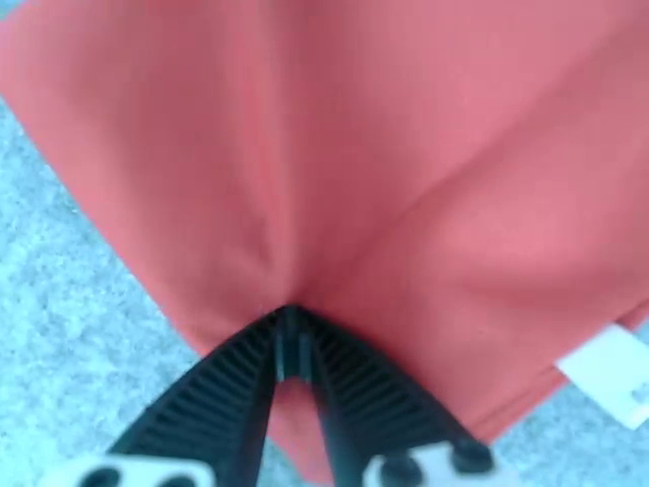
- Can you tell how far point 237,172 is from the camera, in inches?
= 4.8
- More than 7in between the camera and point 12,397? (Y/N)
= N
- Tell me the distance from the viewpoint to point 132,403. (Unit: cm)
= 13.8
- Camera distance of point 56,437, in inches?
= 5.6
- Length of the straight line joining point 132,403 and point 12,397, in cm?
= 3.7
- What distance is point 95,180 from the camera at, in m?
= 0.117
